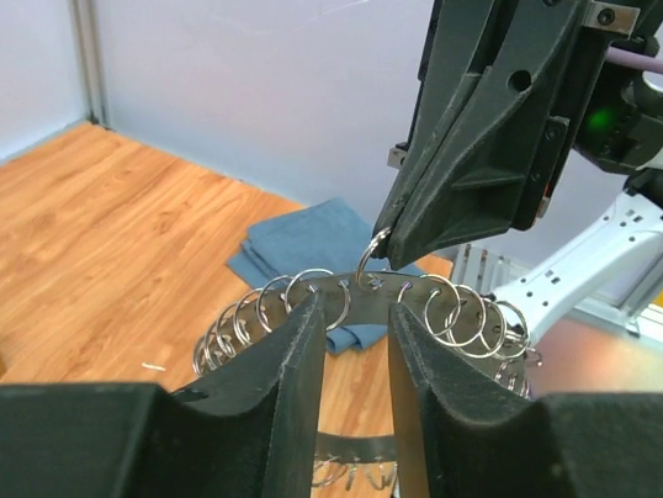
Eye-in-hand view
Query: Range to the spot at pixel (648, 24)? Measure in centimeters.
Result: 25.0 centimeters
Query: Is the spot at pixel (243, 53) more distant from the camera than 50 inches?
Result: No
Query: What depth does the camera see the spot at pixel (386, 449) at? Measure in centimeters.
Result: 18.9 centimeters
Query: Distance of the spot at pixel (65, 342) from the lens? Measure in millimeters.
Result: 556 millimeters
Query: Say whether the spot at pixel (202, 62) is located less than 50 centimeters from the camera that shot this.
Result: No
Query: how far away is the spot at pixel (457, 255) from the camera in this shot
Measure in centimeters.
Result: 80.0 centimeters
